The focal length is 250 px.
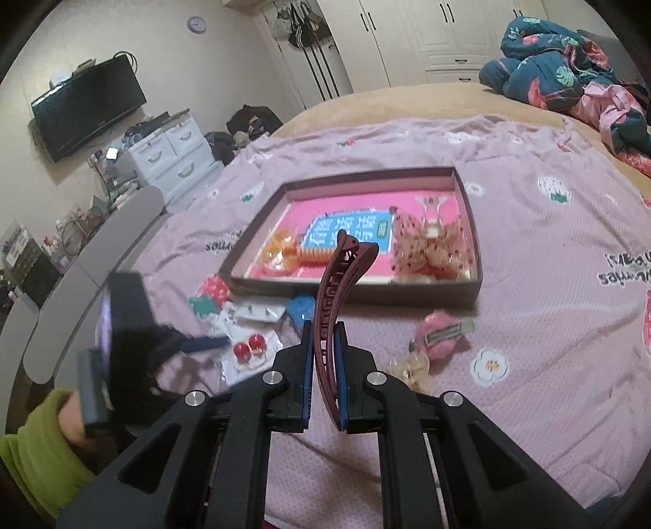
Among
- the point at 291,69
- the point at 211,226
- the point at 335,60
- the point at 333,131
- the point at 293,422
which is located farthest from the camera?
the point at 291,69

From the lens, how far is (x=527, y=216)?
0.788 feet

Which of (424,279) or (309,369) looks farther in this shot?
(424,279)

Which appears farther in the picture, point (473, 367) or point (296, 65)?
point (296, 65)

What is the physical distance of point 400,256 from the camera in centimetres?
24.8

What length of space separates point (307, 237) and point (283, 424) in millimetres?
311

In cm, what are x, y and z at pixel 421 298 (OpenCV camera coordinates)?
(9.1, 2.9, 21.8)

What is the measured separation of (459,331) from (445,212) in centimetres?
19.5

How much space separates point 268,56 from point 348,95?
2065 millimetres

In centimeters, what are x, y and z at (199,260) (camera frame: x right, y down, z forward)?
(-22.9, -1.3, 42.2)

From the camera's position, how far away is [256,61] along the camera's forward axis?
2.16 meters

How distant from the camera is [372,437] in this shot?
0.16m

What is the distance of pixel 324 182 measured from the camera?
418 millimetres

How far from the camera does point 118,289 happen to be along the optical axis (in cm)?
12.4

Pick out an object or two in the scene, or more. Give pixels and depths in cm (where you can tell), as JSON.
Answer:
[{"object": "dotted bow", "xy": [431, 246], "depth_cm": 24.3}, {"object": "wall television", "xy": [88, 107]}, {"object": "shallow brown tray", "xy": [474, 260], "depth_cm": 20.6}, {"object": "dark red hair clip", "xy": [340, 293]}, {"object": "mauve bedspread", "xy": [549, 346]}, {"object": "pink fluffy clip", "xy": [440, 331], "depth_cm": 17.6}]

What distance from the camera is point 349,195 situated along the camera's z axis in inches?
16.29

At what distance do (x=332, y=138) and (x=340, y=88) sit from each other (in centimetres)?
282.4

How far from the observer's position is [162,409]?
0.13 meters
